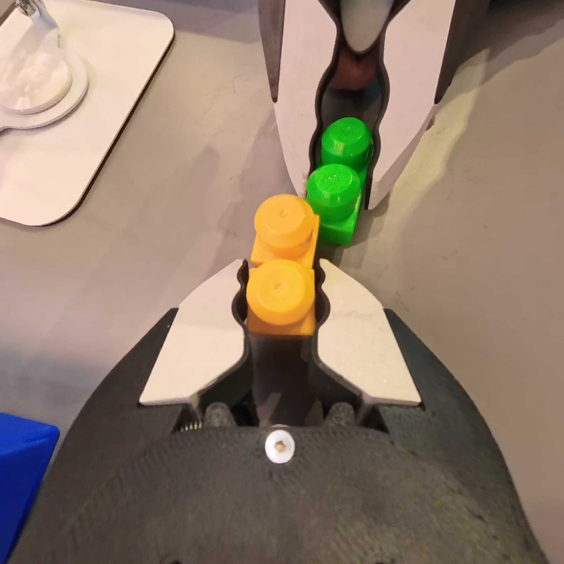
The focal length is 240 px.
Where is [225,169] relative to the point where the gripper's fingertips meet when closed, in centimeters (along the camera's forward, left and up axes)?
(3.7, 4.3, 7.5)

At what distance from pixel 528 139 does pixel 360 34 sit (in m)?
0.149

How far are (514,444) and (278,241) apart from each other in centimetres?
16.7

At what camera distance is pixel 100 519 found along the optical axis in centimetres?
4.0

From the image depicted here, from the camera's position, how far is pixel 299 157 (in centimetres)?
13.8

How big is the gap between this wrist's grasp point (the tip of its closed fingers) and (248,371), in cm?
7.8

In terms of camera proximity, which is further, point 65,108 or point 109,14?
point 109,14

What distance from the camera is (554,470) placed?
0.406ft

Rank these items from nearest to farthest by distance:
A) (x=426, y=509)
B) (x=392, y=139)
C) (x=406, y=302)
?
1. (x=426, y=509)
2. (x=392, y=139)
3. (x=406, y=302)

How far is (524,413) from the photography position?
0.131 metres

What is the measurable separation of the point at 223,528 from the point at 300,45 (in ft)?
0.574

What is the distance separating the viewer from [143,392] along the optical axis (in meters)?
0.063

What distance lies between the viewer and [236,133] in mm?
188

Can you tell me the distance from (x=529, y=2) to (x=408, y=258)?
0.271 metres

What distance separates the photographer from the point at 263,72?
20.2 cm

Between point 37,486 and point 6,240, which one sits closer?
point 37,486

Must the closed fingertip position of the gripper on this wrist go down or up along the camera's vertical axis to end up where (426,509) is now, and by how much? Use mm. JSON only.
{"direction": "down", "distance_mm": 50}

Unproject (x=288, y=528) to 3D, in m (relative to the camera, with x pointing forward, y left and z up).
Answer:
(0.039, -0.001, -0.041)

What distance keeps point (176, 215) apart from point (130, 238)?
0.036 metres

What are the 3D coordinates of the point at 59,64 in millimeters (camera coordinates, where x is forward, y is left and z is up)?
(199, 187, 183)

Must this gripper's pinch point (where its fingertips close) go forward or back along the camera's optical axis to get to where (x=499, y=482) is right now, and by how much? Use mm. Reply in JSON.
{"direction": "back", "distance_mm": 95}

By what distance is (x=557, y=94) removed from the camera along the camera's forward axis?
0.183 metres

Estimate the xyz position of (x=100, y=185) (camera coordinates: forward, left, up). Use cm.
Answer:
(18.1, 13.9, 7.4)

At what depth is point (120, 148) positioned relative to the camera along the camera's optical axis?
0.620ft

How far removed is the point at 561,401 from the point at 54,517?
8.54 inches

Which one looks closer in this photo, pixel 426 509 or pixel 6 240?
pixel 426 509

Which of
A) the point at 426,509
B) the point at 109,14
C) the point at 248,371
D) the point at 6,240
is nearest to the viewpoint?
the point at 426,509
